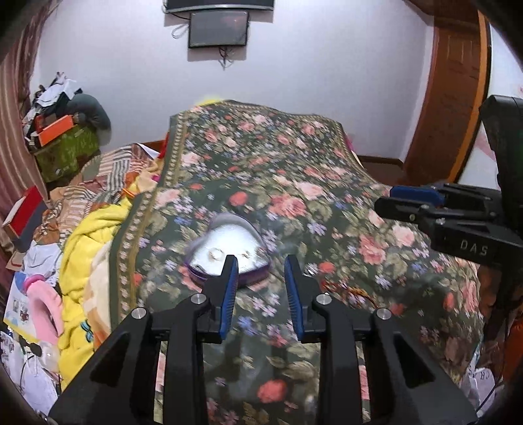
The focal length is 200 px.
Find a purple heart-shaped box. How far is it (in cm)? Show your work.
Location: (229, 235)
Edges: (186, 248), (267, 251)
Apparent span = √((267 - 186)² + (251 - 248)²) = 81 px
Real span ≈ 9.6 cm
Depth = focal length × real span / apparent span = 200 × 9.6 / 81 = 23.7 cm
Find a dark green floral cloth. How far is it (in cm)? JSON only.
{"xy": [367, 269], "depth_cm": 26.1}
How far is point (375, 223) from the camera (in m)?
0.312
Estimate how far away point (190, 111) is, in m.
0.616
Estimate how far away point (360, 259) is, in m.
0.274
